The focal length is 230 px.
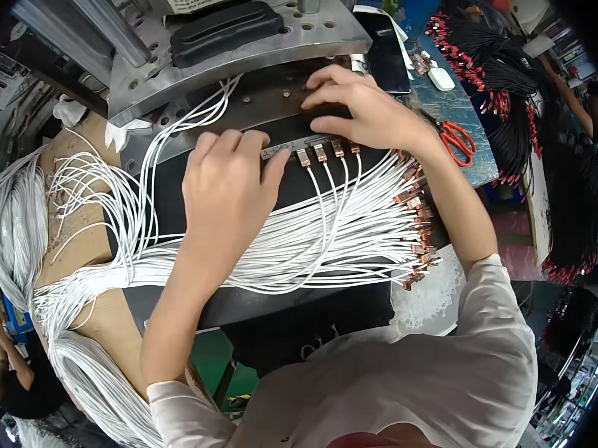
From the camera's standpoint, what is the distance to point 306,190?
30.0 cm

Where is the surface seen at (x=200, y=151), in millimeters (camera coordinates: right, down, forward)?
(-89, -67, 188)

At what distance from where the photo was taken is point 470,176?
0.33 m

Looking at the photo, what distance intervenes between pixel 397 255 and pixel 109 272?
0.43 metres

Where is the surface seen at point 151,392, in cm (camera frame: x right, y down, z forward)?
(-19.0, 22.2, 19.2)

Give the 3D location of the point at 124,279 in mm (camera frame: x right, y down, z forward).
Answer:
(-241, 76, 245)

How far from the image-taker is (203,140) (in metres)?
0.20

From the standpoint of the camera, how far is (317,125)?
263 millimetres

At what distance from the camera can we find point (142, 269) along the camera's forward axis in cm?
25.4

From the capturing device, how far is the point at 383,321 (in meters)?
0.48

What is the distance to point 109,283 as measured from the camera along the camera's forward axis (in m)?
0.25

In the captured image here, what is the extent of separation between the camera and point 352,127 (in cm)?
23.8

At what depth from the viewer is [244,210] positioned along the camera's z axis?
0.616 ft
